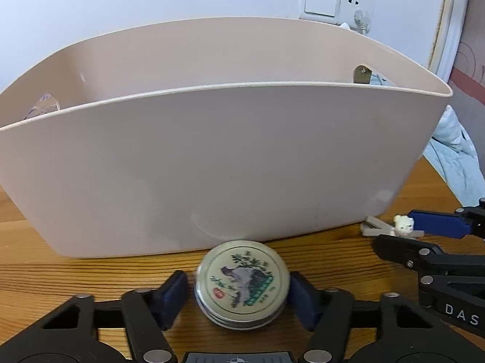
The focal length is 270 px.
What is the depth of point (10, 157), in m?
0.087
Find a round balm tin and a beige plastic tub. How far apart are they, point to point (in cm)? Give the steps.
Round balm tin: pixel (241, 288), depth ≈ 13.3 cm
Beige plastic tub: pixel (199, 132), depth ≈ 9.8 cm
Gap in the image plane ≈ 7.0 cm
Depth gap = 13.3 - 9.8 = 3.5 cm
Straight-line distance = sqrt(gap in the image plane^2 + depth gap^2) = sqrt(7.0^2 + 3.5^2) = 7.8 cm
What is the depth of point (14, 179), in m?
0.098
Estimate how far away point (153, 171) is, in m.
0.110
